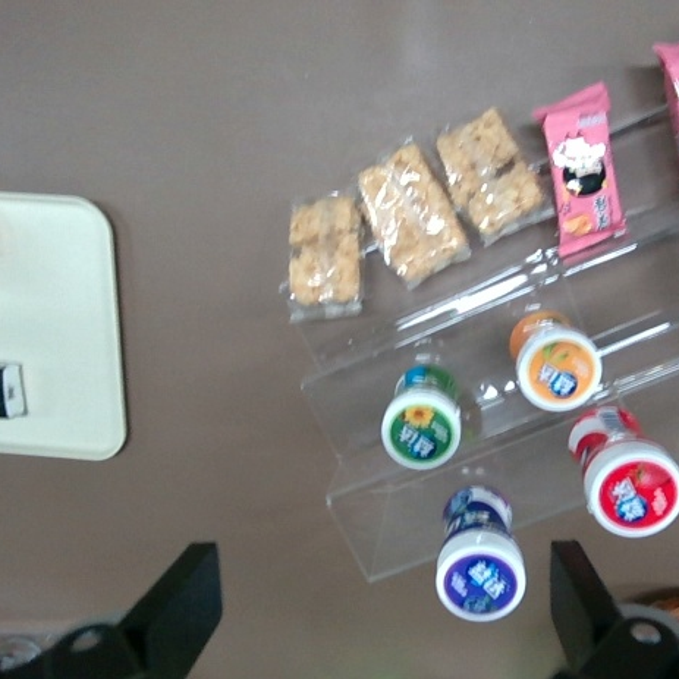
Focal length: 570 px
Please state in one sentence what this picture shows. The picture shows a robot gripper's view of a clear tiered stand holding wrapped snacks and small bottles with colourful labels, with part of a pale tray to the left.
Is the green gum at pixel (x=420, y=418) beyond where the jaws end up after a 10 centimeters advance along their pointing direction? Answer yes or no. Yes
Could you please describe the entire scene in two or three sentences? A transparent stepped display stand rests at an angle on a grey-brown surface, with clear-wrapped biscuit-like snacks and pink packets along its upper part and white-lidded bottles on and beside its lower part. A pale, rounded tray with a small white and dark item on it is partly visible at the left edge. Two black gripper fingers extend into view from the bottom of the image.
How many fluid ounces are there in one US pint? 16 US fluid ounces
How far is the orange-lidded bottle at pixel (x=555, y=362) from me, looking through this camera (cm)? 37.3
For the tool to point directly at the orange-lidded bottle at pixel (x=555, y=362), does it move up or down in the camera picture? up
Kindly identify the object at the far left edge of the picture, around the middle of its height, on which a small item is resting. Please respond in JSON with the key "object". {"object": "pale tray with rounded corners"}
